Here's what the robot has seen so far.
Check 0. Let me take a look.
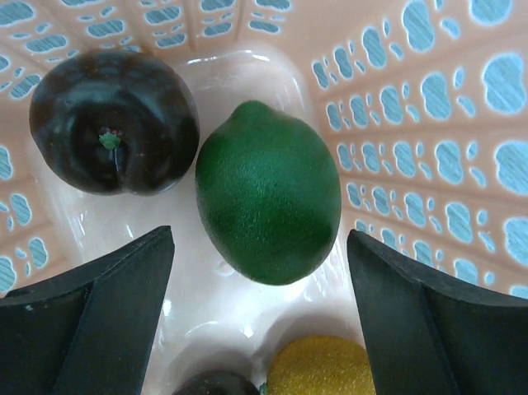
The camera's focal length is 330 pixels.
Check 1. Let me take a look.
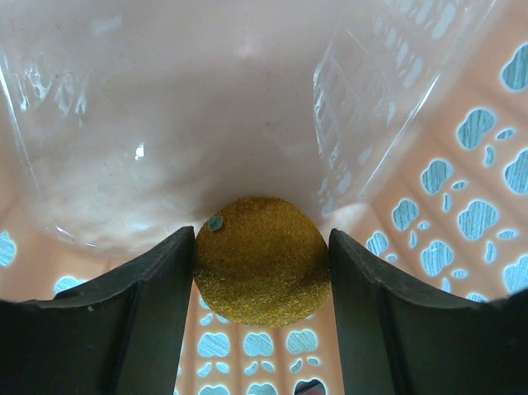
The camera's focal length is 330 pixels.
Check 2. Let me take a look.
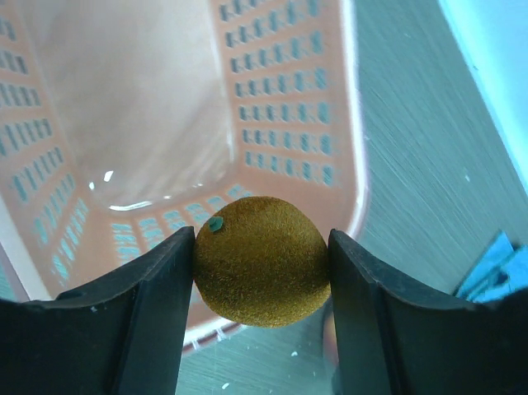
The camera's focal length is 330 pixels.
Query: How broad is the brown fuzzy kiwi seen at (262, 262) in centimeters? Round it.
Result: 4 cm
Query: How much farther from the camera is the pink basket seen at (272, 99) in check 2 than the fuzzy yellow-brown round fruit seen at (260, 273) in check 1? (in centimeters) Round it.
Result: 15 cm
